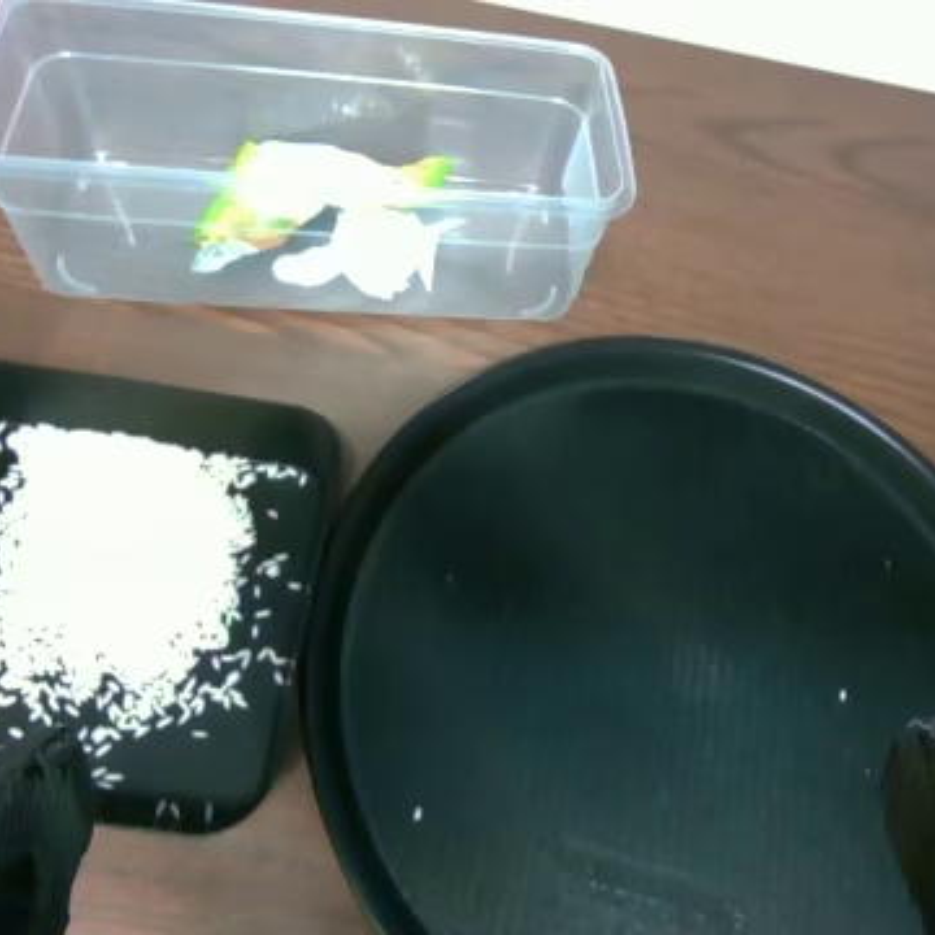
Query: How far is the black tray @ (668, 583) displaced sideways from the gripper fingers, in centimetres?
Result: right: 8.7
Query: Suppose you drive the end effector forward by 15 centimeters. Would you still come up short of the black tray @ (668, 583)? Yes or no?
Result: Yes.
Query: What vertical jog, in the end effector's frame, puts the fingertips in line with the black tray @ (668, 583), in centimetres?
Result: down: 16.3
